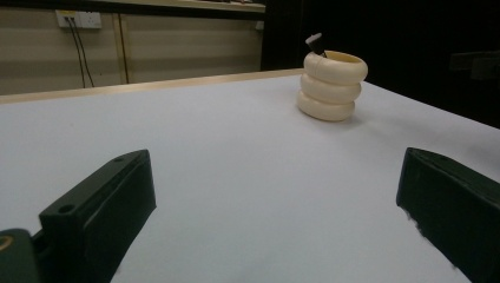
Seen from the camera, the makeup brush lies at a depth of 0.397 metres.
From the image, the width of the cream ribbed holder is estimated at 0.096 metres.
